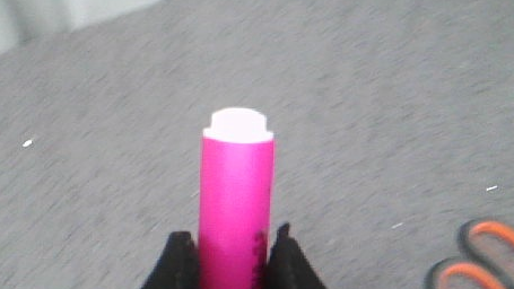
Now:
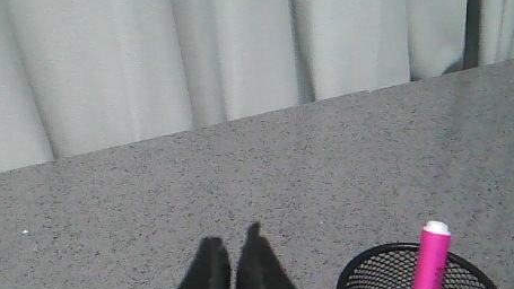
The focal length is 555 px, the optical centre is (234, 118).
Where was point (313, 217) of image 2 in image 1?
[185, 184]
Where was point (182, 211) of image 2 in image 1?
[4, 191]
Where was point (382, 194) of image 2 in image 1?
hidden
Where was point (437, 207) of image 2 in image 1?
[339, 152]
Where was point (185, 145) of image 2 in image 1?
[8, 75]
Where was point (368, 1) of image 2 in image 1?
out of view
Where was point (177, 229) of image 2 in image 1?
out of view
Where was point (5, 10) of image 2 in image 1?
out of view
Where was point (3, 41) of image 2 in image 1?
out of view
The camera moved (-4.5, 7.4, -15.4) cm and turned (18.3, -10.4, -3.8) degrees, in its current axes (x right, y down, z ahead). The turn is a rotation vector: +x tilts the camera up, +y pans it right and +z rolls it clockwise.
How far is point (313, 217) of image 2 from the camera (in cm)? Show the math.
Match in image 1: (185, 184)
Lens distortion: small
With the camera's turn undone = (185, 184) rotated by (-18.3, 10.4, 3.8) degrees = (276, 378)
Parallax in y = 378 - 217 = 161 px
Pixels from centre = 378 - 118 = 260 px
Depth = (focal length * move down - pixels from centre * move ahead) / parallax = (555 * 7.4 - 260 * (-15.4)) / 161 = (4107 - (-4004)) / 161 = 8111 / 161 = 50.4 cm
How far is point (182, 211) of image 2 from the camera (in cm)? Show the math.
Match in image 1: (4, 191)
Lens distortion: small
With the camera's turn undone = (4, 191) rotated by (-18.3, 10.4, 3.8) degrees = (90, 362)
Parallax in y = 362 - 211 = 151 px
Pixels from centre = 362 - 118 = 244 px
Depth = (focal length * move down - pixels from centre * move ahead) / parallax = (555 * 7.4 - 244 * (-15.4)) / 151 = (4107 - (-3757.6)) / 151 = 7864.6 / 151 = 52.1 cm
